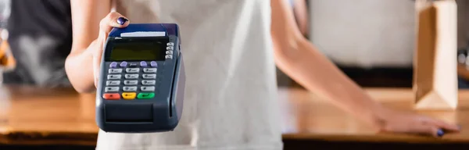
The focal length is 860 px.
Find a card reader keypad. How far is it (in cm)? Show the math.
Position in the image: (130, 80)
Edges: (104, 87), (155, 75)
Span in pixels = √((155 − 104)² + (87 − 75)²) = 52 px
Actual span ≈ 6.5 cm
Depth = focal length × actual span ÷ span in pixels = 860 × 6.5 ÷ 52 = 107.5 cm
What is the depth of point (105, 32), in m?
1.138
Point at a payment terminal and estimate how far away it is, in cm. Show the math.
Position in the image: (141, 80)
Edges: (130, 132), (152, 23)
Span in pixels = √((152 − 130)² + (132 − 23)²) = 111 px
Actual span ≈ 13.7 cm
Depth = focal length × actual span ÷ span in pixels = 860 × 13.7 ÷ 111 = 106.1 cm
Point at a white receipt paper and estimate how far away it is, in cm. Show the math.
Position in the image: (143, 33)
Edges: (120, 34), (165, 33)
Span in pixels = √((165 − 120)² + (34 − 33)²) = 45 px
Actual span ≈ 5.8 cm
Depth = focal length × actual span ÷ span in pixels = 860 × 5.8 ÷ 45 = 110.8 cm
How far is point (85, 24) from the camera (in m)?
1.244
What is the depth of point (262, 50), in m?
1.438
